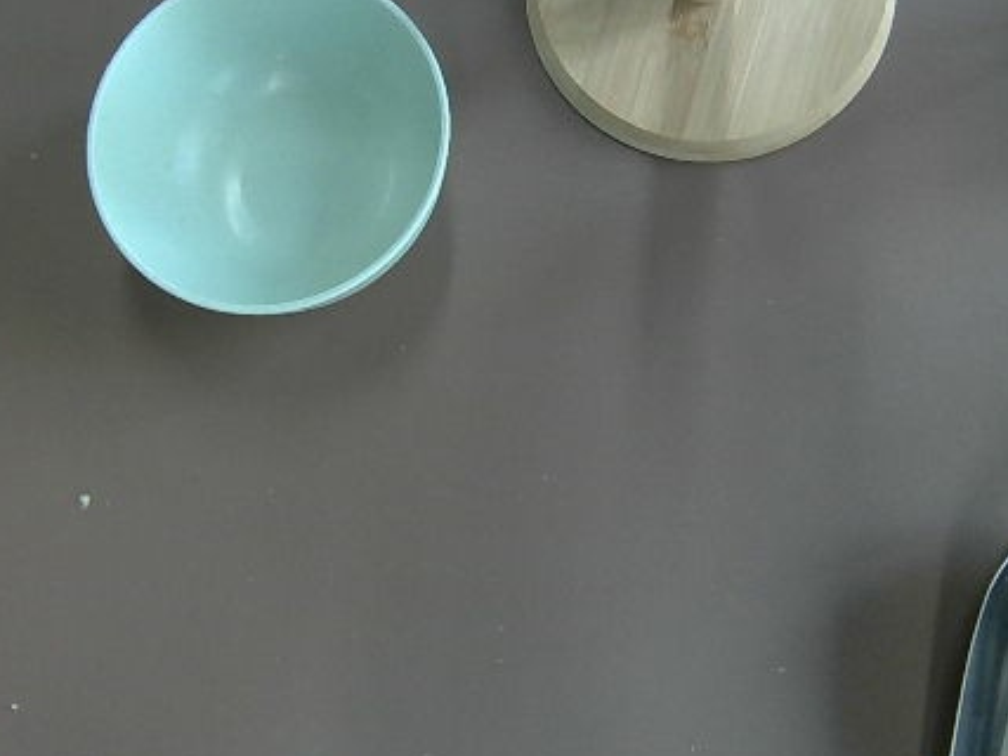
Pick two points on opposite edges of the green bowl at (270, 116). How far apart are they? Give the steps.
Physical size: about 13.2 cm
Edges: (88, 138), (447, 138)
Apparent size = 447 - 88 = 359 px
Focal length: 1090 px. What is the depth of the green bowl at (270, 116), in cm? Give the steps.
Depth = focal length * physical size / apparent size = 1090 * 13.2 / 359 = 40.1 cm
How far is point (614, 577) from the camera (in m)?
0.414
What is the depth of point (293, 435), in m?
0.433
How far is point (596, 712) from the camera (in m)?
0.406
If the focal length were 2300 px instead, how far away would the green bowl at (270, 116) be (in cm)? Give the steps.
Depth = focal length * physical size / apparent size = 2300 * 13.2 / 359 = 84.6 cm
